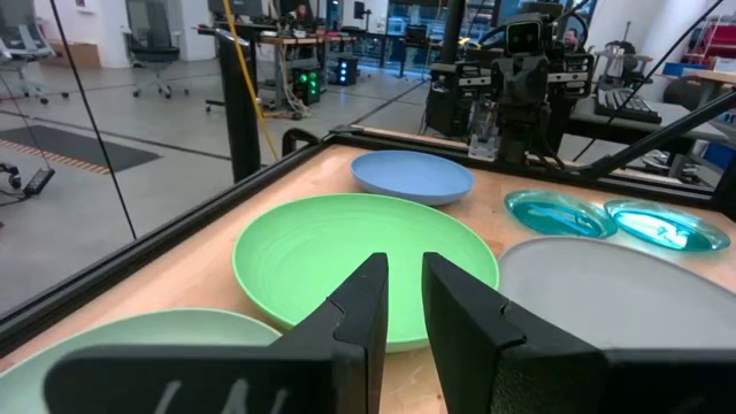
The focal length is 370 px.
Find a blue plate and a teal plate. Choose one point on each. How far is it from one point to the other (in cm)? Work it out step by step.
Blue plate: at (420, 177), depth ≈ 61.7 cm
Teal plate: at (550, 212), depth ≈ 56.0 cm
Gap in the image plane ≈ 19.8 cm
Depth gap = 61.7 − 56.0 = 5.7 cm
Distance = √(gap in the image plane² + depth gap²) = √(19.8² + 5.7²) = 20.6 cm
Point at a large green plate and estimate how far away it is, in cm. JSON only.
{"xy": [311, 240], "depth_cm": 40.7}
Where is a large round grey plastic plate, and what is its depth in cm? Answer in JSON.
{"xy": [627, 300], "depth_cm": 38.0}
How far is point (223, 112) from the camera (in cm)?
423.4
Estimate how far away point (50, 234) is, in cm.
184.7
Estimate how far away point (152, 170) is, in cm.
265.8
